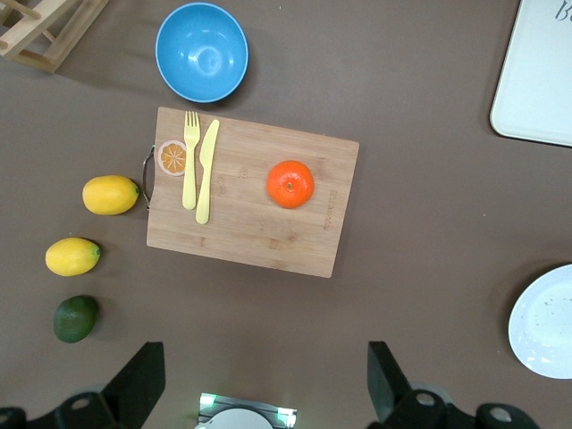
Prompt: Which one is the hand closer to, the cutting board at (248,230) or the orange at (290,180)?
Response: The orange.

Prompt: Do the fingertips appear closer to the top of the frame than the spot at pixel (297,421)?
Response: Yes.

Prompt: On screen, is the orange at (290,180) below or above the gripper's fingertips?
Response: Above.

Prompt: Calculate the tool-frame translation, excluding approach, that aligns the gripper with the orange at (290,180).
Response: 0.013 m to the right, then 0.087 m up.

